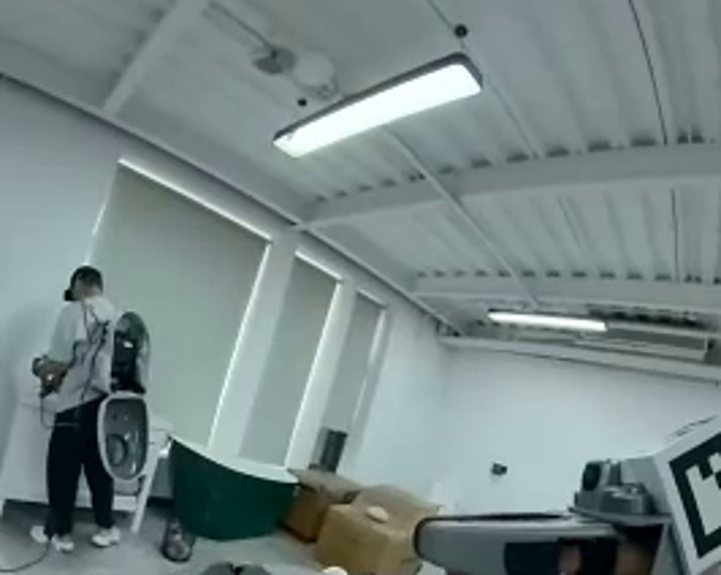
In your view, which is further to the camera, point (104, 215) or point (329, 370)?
point (329, 370)

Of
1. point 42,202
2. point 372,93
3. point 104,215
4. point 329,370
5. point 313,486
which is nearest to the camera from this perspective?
point 372,93

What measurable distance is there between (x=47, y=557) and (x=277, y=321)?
2701 millimetres

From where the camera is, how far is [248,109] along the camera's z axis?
2503mm

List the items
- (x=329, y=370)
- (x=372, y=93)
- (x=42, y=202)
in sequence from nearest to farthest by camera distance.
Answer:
(x=372, y=93), (x=42, y=202), (x=329, y=370)

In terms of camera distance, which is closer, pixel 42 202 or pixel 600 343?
pixel 42 202

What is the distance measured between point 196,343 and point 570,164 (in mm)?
2793

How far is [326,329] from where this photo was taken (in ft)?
13.757

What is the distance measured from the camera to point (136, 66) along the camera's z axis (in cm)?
190.6

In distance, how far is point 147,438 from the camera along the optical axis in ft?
5.988

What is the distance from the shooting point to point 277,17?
1.798 m

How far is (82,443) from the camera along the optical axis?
162.9 centimetres

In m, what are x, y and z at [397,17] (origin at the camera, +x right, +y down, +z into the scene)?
(0.212, -1.165, 1.736)

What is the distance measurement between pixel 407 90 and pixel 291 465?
11.185ft

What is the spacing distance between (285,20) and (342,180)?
1.462 meters

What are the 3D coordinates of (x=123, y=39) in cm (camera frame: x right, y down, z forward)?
(-119.2, -145.6, 191.6)

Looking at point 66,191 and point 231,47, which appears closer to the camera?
point 231,47

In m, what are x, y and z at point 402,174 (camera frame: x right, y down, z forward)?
(0.303, -0.780, 2.973)

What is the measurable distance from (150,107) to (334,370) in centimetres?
292.5

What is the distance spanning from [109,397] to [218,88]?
190.8 centimetres

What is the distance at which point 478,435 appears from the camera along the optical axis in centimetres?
484.6

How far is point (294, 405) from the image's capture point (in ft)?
12.672

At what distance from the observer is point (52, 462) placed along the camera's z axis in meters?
1.533
